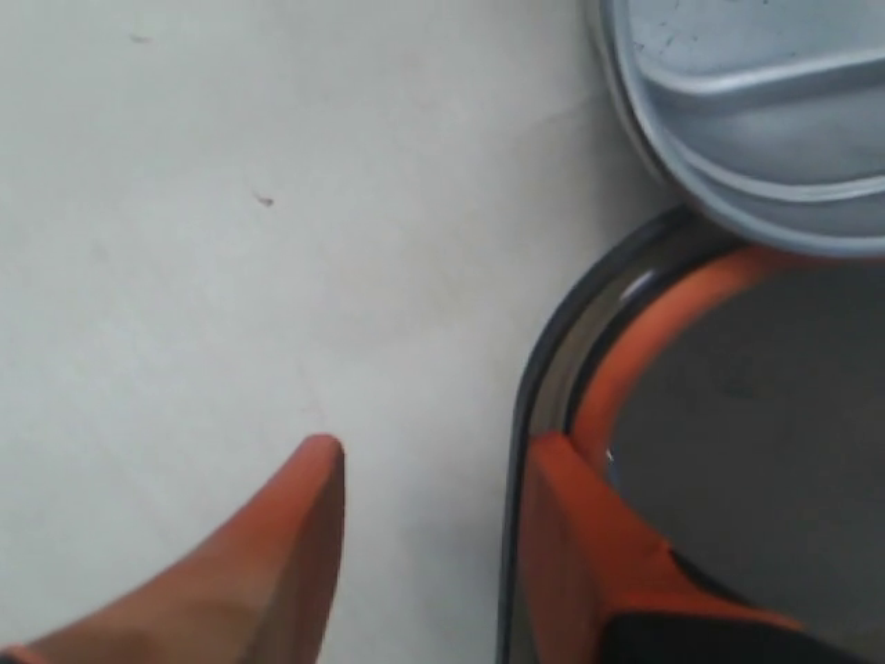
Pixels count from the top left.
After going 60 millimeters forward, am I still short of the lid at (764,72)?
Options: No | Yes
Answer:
No
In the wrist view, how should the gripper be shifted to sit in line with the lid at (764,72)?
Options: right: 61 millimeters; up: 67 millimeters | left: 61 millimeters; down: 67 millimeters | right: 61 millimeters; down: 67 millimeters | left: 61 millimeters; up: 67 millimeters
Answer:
right: 61 millimeters; up: 67 millimeters
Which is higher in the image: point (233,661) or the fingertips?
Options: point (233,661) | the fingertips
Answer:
the fingertips
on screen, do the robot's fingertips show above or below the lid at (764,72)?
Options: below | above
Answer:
below
